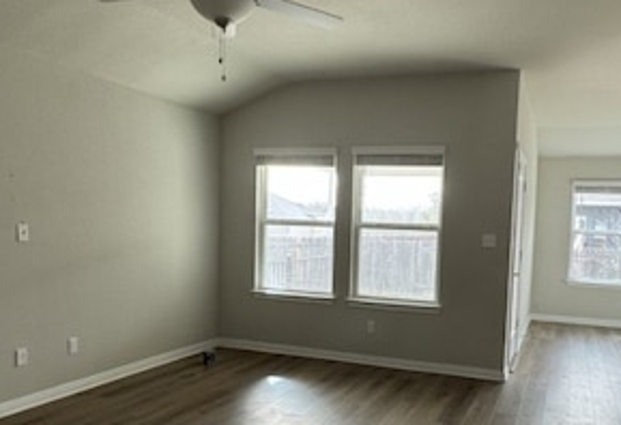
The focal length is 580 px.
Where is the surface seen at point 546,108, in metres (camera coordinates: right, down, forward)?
(2.64, -1.11, 6.42)

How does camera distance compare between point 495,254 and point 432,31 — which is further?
point 495,254

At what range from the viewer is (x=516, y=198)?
5.31 metres

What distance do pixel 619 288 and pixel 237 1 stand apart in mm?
7280

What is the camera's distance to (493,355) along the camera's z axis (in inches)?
199

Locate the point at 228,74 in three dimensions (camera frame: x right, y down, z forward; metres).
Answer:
(-0.69, -1.19, 5.67)

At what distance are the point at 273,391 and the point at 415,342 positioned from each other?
1.55 meters

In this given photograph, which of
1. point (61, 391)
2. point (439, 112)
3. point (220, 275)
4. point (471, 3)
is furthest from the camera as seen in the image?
point (220, 275)

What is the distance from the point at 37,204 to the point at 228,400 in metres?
1.98

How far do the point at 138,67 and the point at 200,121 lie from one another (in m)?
1.23

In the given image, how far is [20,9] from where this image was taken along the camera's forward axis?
4019 millimetres

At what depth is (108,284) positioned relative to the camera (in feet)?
16.7

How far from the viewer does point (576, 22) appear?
153 inches

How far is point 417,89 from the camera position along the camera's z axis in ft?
18.4

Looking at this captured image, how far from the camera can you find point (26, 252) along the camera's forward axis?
4410 mm

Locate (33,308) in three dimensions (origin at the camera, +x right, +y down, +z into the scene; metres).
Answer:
(-2.00, 0.74, 4.43)

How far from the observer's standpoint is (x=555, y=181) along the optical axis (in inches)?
337

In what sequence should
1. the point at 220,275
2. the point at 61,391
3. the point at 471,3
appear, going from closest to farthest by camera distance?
the point at 471,3 < the point at 61,391 < the point at 220,275

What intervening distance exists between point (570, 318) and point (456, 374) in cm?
404

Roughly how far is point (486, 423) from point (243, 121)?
4.04 metres

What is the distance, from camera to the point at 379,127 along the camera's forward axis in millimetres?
5751

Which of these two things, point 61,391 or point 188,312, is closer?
point 61,391

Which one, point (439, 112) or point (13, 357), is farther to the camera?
point (439, 112)
